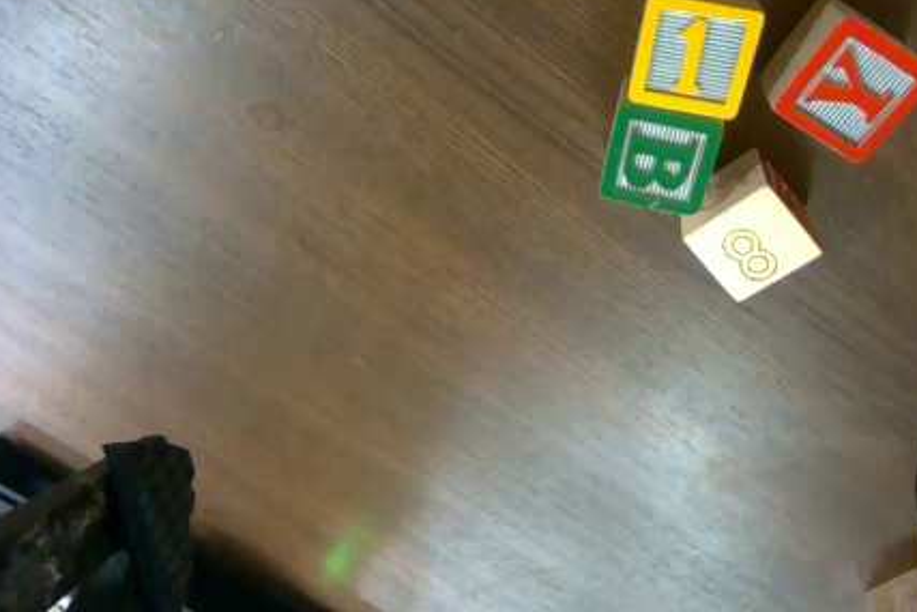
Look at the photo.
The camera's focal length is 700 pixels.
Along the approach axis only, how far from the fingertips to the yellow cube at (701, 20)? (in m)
Looks like 0.113 m.
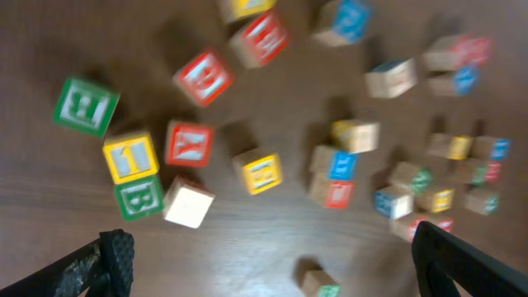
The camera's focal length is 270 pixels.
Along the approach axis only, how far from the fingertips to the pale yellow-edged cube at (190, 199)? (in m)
Looks like 0.108 m.
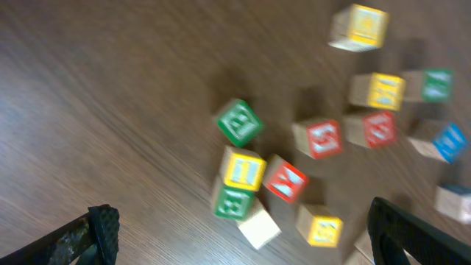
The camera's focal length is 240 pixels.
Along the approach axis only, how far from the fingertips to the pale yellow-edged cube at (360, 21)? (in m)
Looks like 0.165 m.
